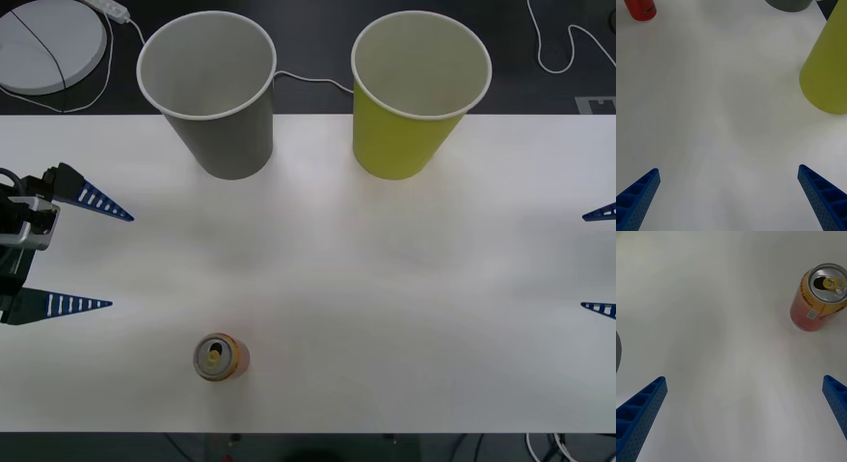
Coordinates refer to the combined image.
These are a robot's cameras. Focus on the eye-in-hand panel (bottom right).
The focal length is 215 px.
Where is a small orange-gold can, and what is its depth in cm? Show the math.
Pixel: (821, 298)
Endpoints: (803, 276), (834, 314)
Size in the image = sqrt((834 - 803)**2 + (314 - 276)**2) = 49 px
True size ~ 6.2 cm
Depth = focal length * true size / size in the image = 215 * 6.2 / 49 = 27.2 cm
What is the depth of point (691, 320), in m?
0.39
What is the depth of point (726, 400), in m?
0.35
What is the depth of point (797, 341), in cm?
36.5
